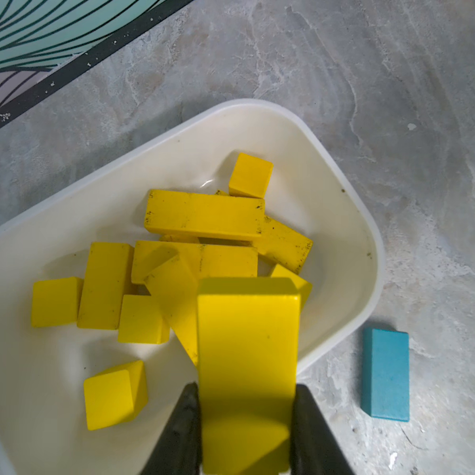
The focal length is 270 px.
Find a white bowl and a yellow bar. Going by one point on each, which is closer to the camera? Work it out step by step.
White bowl: at (278, 108), depth ≈ 18.5 cm
Yellow bar: at (247, 328), depth ≈ 7.4 cm
Compare the depths: 7.4 < 18.5
Closer: yellow bar
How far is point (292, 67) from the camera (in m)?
0.274
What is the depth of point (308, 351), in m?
0.156
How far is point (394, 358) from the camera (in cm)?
20.3
